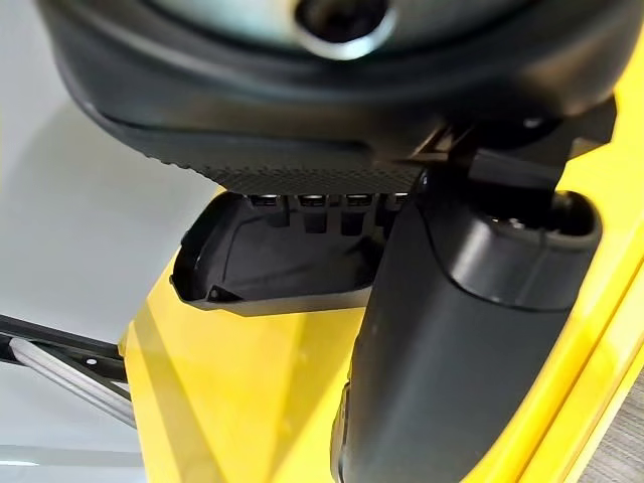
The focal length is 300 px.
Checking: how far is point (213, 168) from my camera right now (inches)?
Approximately 2.6 in.
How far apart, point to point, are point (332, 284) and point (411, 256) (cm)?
Looks like 11.2 cm.
